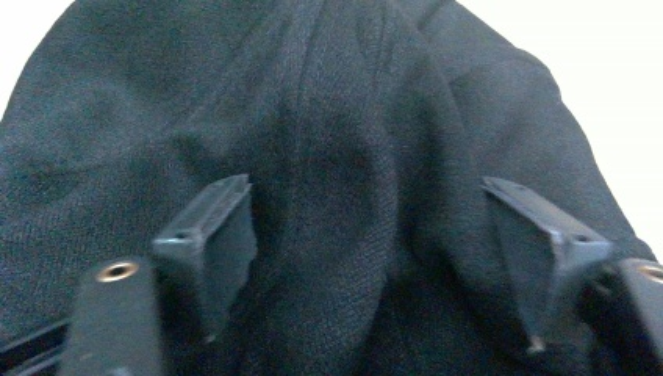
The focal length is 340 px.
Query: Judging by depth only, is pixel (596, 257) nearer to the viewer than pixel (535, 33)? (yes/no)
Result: Yes
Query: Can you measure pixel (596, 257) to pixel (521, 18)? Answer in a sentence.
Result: A straight line from pixel (596, 257) to pixel (521, 18) would be 191mm long.
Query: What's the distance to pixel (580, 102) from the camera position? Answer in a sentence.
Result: Looking through the camera, pixel (580, 102) is about 180mm away.
